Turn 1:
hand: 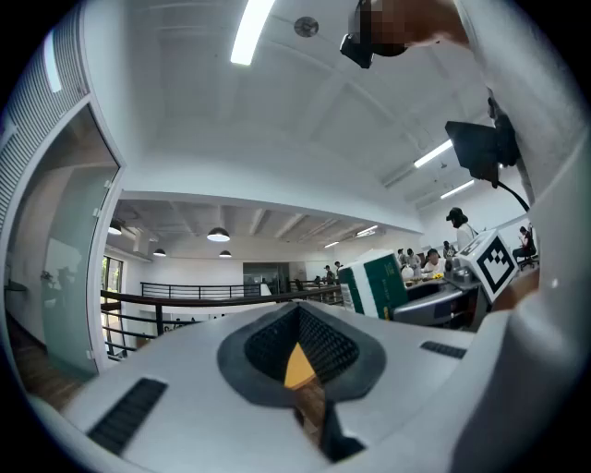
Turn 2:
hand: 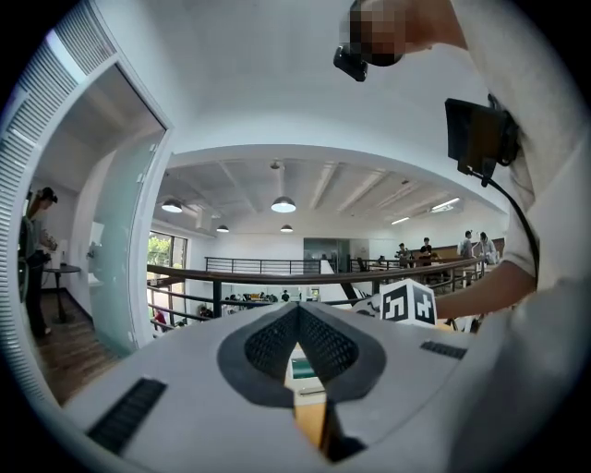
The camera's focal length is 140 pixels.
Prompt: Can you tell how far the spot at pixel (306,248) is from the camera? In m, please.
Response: About 5.8 m

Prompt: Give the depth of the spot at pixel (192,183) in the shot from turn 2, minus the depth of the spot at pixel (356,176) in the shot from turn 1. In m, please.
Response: 0.5 m

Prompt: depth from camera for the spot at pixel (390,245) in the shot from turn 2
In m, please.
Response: About 5.7 m

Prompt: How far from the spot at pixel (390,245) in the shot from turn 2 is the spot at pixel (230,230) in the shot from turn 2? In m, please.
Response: About 7.1 m

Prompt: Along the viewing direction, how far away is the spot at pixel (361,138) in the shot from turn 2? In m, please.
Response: About 1.0 m

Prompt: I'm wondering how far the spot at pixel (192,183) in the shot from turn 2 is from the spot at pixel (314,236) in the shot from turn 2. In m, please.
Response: About 4.6 m

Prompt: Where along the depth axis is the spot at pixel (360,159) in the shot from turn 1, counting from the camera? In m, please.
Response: About 2.7 m

